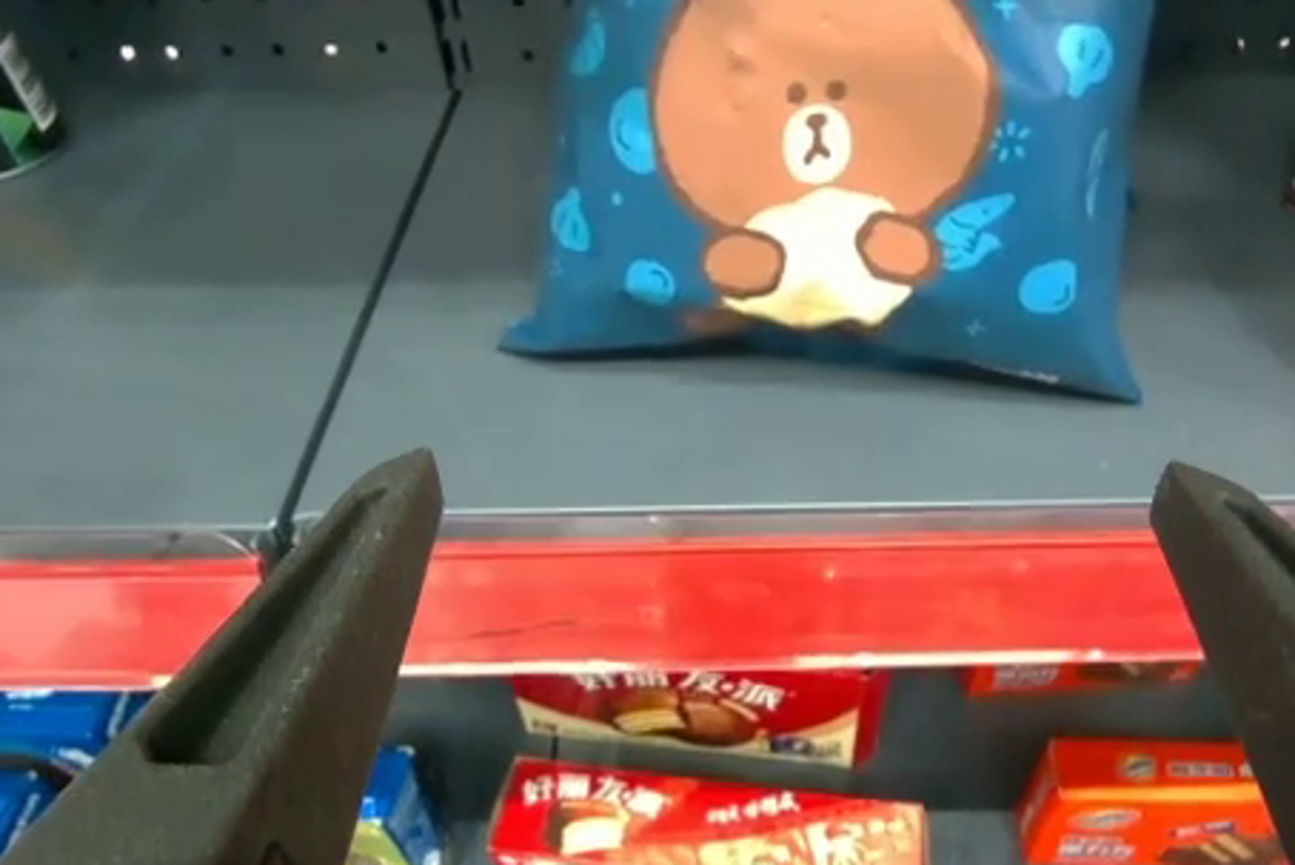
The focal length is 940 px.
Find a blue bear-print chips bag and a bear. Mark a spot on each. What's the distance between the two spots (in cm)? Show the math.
Blue bear-print chips bag: at (840, 172), depth ≈ 25.0 cm
Bear: at (820, 98), depth ≈ 23.9 cm
Difference across the image ≈ 1.7 cm
Depth difference = 25.0 - 23.9 = 1.1 cm
Distance = sqrt(difference across the image^2 + depth difference^2) = sqrt(1.7^2 + 1.1^2) = 2.0 cm
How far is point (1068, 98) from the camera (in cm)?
23.9
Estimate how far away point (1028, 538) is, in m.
0.273
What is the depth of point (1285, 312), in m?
0.330
